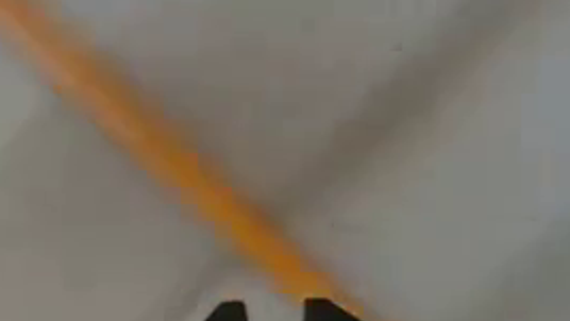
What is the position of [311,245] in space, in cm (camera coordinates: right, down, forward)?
(0.5, 1.8, 14.9)

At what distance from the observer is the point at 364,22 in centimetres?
14.2

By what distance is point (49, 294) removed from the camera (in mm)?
149

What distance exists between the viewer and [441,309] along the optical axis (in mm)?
153

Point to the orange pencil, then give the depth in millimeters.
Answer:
[137,132], 143 millimeters

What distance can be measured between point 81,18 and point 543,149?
98 mm

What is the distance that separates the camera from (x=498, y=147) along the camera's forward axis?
0.485 feet

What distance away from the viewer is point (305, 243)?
0.149m

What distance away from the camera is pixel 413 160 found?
0.147 meters

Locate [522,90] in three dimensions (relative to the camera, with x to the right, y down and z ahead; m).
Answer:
(0.047, -0.014, 0.146)

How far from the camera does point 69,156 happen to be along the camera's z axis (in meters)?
0.144

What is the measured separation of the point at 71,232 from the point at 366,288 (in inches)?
2.59

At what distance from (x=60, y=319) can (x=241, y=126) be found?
6.0cm

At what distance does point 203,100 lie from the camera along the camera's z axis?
0.143 metres

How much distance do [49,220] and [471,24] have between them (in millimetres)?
96
